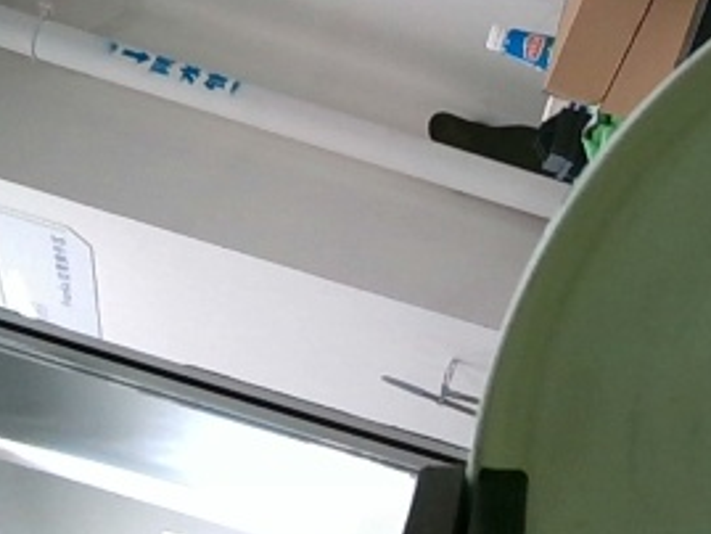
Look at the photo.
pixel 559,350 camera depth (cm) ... 17
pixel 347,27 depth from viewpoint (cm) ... 303
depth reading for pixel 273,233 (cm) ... 302
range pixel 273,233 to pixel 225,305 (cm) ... 30
